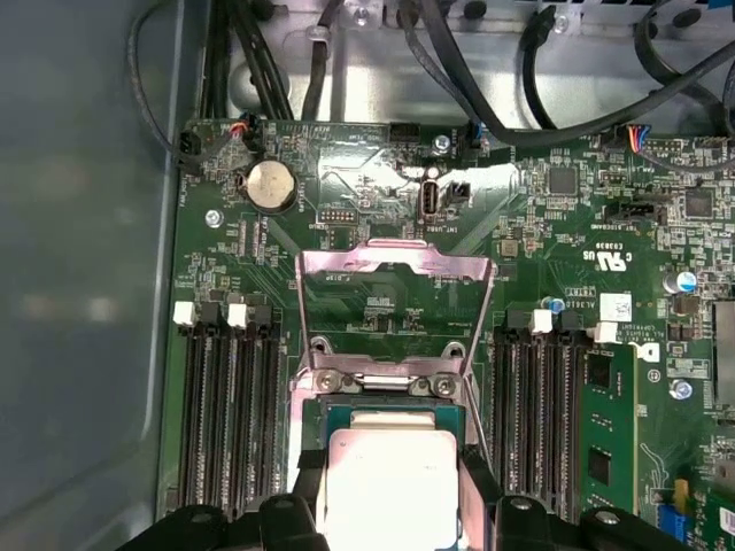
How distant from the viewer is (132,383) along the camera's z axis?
0.166 meters

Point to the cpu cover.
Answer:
(396, 262)

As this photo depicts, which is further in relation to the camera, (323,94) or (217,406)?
(323,94)

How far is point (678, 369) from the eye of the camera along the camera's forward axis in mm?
185

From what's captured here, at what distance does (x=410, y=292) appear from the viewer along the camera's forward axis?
0.618 ft

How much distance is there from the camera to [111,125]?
0.479 feet

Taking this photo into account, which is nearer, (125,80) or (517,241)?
(125,80)

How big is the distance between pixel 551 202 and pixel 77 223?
6.84 inches

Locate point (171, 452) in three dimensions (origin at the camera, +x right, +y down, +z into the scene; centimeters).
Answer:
(-7.7, 6.9, 18.1)

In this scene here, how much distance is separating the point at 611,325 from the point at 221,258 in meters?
0.154

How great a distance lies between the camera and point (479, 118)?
0.163m

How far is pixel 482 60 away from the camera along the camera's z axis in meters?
0.211

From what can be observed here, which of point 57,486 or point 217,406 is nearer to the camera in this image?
point 57,486

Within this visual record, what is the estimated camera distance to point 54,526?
126mm

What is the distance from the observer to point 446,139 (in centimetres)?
19.2

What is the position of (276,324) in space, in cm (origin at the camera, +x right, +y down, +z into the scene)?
(-3.6, 1.8, 18.6)

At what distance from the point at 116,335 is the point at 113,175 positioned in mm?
54

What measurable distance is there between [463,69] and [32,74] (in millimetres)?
119
